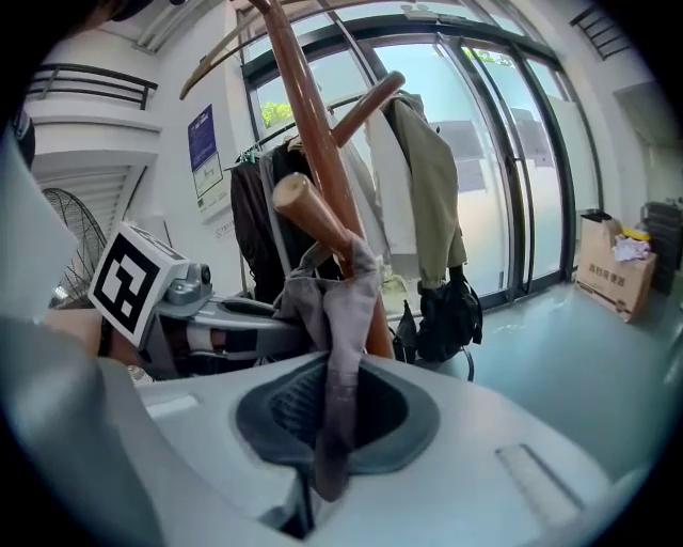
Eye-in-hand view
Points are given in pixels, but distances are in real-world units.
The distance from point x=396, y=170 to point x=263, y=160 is 48.8 cm.
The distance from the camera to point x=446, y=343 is 63.7 cm.
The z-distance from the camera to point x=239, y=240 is 57.3 cm.
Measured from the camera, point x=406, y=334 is 80.1 cm away.
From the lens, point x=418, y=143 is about 36.2 cm away.
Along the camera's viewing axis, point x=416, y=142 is 36.4 cm out.
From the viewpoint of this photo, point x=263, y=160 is 50.7 cm away.
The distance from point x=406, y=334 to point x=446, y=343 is 21.7 cm.
